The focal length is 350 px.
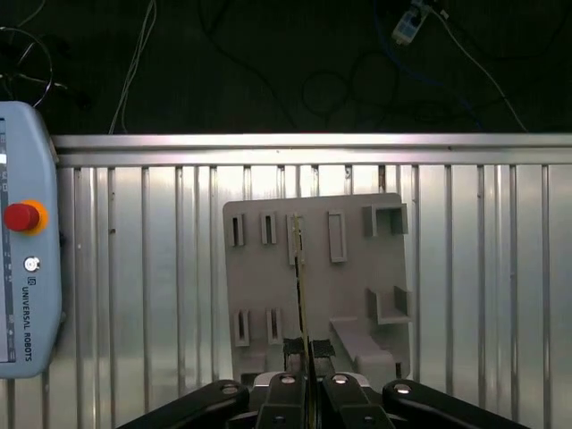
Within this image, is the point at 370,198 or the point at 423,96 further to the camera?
the point at 423,96

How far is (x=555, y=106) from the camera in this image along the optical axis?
127.2 cm

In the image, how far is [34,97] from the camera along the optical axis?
1.176m

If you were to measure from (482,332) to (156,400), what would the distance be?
1.297 ft

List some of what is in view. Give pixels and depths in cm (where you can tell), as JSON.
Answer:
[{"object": "gray holder tray", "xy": [349, 286], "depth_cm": 40.8}, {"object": "ram stick", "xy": [299, 269]}]

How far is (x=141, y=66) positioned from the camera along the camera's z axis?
1.237 meters

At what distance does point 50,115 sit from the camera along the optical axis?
1.224 m

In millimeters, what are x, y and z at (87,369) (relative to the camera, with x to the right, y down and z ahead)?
(-235, 178, 413)

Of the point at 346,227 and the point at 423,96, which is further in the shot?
the point at 423,96

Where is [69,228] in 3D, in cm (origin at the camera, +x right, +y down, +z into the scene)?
(-25.4, 1.1, 41.1)

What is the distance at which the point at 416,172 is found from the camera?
1.390 ft

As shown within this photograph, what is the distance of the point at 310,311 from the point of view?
1.332ft

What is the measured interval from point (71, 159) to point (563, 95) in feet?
5.167

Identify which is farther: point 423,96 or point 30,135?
point 423,96

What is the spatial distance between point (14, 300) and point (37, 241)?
0.068 m

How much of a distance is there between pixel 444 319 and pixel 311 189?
22.2 cm

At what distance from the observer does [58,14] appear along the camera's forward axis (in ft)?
4.059

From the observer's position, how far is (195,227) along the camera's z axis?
416mm
